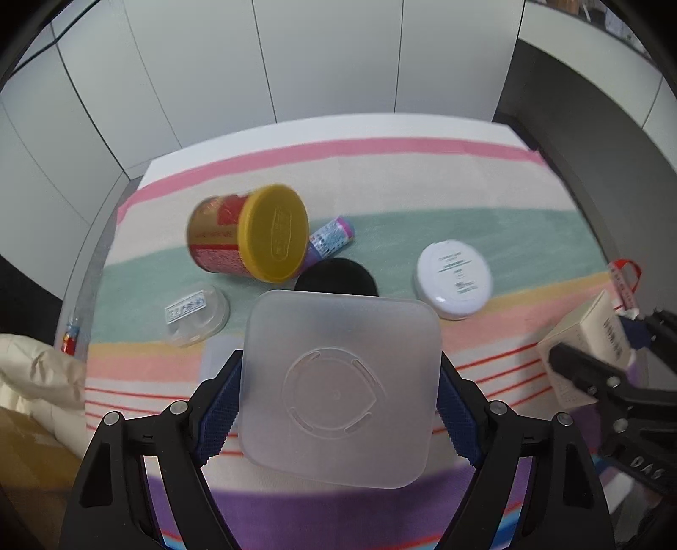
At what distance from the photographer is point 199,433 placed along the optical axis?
0.203ft

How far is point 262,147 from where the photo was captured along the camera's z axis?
25.2 centimetres

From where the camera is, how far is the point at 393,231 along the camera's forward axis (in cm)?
19.4

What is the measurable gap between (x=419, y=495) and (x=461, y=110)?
1163 mm

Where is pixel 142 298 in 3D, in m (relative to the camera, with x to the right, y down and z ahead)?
(-0.166, 0.010, 0.178)

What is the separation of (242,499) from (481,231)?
270mm

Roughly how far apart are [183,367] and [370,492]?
0.148 metres

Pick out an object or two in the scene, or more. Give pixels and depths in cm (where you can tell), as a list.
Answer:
- cream garment [38, 381]
- frosted clear plastic container [339, 389]
- white round compact [455, 279]: 15.7 cm
- yellow-lidded jar [250, 235]: 12.1 cm
- clear round lid [197, 313]
- small purple tube [330, 239]: 17.2 cm

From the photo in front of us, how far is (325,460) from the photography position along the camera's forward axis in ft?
0.289

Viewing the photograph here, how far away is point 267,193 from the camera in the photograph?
126 mm

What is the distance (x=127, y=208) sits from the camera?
0.233 m

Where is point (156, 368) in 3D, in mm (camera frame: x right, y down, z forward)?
(-133, 61, 153)

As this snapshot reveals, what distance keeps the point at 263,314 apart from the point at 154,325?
5.17 inches

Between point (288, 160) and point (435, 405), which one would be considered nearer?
point (435, 405)

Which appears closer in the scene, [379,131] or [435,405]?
[435,405]

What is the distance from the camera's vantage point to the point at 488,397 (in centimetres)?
13.7

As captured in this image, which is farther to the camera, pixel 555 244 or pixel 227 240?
pixel 555 244

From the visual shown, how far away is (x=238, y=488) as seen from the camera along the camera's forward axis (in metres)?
0.119
